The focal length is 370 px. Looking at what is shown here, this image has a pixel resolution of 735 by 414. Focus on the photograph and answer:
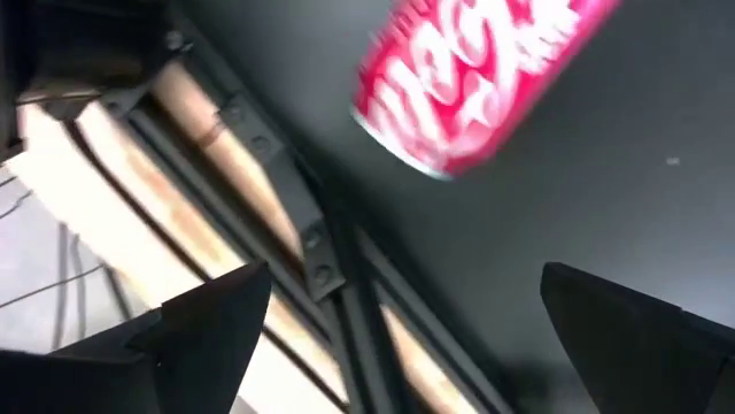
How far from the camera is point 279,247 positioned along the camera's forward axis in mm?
241

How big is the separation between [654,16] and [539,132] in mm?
66

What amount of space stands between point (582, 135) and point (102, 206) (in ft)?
1.021

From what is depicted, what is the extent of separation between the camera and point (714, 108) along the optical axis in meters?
0.170

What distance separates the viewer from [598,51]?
171 mm

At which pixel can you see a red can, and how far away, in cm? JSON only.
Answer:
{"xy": [482, 69], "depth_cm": 13.5}

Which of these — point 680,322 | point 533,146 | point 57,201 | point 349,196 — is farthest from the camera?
point 57,201

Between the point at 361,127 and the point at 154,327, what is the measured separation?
0.534ft

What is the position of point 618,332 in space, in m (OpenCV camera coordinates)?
(0.051, 0.025, 0.075)

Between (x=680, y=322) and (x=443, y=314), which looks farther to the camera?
(x=443, y=314)

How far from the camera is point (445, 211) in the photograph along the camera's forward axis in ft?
0.713

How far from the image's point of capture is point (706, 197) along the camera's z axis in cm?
18.5

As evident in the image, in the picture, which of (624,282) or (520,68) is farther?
(624,282)

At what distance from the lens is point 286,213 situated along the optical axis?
0.641 ft

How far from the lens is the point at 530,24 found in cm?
12.2

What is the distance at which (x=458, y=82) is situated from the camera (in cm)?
14.1

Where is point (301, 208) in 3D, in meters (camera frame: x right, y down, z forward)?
(-0.036, -0.001, 0.192)

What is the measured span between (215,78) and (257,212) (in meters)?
0.082
